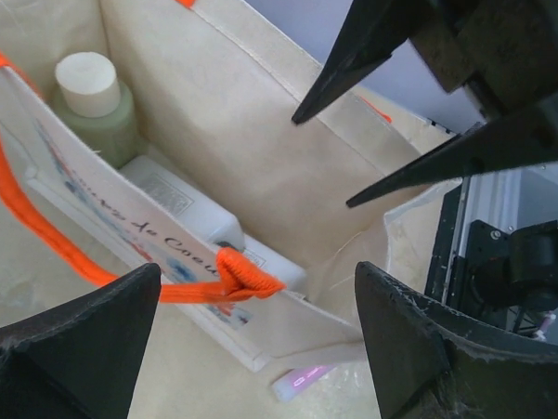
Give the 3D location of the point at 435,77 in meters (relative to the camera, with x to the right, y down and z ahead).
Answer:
(0.086, -0.073, 0.198)

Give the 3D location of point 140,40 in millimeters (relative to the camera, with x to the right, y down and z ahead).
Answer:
(-116, -141, 299)

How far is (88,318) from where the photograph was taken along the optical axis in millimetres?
90

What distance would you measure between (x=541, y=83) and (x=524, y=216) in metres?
0.562

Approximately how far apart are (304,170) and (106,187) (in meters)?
0.165

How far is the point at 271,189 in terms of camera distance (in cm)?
35.6

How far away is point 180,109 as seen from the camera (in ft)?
1.095

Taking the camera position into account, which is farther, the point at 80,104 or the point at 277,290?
the point at 80,104

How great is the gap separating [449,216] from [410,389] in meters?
0.519

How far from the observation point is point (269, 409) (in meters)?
0.385

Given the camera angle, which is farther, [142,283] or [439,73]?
[439,73]

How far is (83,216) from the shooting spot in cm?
40.2

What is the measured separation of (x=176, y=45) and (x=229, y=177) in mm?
134

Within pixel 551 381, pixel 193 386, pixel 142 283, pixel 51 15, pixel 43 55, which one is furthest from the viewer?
pixel 193 386

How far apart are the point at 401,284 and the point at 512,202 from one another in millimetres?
587

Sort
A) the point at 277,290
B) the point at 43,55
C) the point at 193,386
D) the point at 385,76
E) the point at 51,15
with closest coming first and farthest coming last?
the point at 277,290
the point at 51,15
the point at 43,55
the point at 193,386
the point at 385,76

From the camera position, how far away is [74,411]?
0.277 ft

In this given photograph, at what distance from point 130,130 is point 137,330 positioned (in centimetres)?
29.5

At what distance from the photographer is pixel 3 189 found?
0.229 metres

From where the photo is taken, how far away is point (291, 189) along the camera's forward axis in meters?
0.343

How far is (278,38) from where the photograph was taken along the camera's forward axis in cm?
25.8

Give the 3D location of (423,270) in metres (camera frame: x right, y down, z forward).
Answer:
(0.202, 0.086, 0.504)

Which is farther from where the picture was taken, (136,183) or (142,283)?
(136,183)
